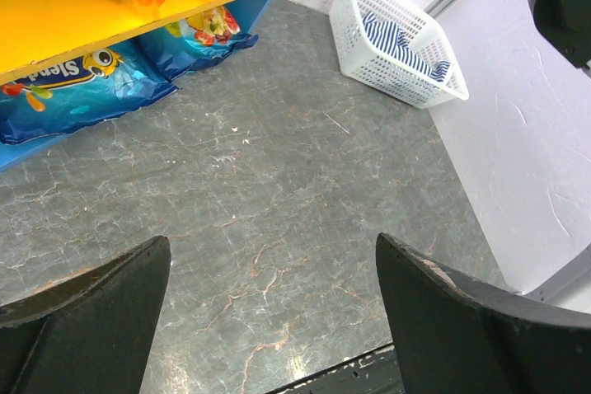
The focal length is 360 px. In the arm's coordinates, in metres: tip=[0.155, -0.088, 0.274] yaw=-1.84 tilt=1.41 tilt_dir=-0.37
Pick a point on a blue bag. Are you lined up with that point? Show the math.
Blue bag: pixel (189, 45)
Spot straight below the gripper: (133, 330)
Error right in the image ≈ 0.001 m
Error up in the image ≈ 0.369 m
Image right, in the arm's axes = (cos(yaw), sin(yaw)) = (cos(-1.84), sin(-1.84)) = (-0.266, -0.964)
Image up, in the arm's axes = (-sin(yaw), cos(yaw)) = (0.964, -0.266)
Move = error right × image right + error up × image up = 0.001 × (-0.266, -0.964) + 0.369 × (0.964, -0.266) = (0.355, -0.099) m
Target = tip + move = (0.155, -0.088) + (0.355, -0.099) = (0.510, -0.187) m
Length of the move = √(0.355² + (-0.099)²) = 0.369 m
Lined up (within 0.02 m)? 0.369 ≥ 0.02, so no
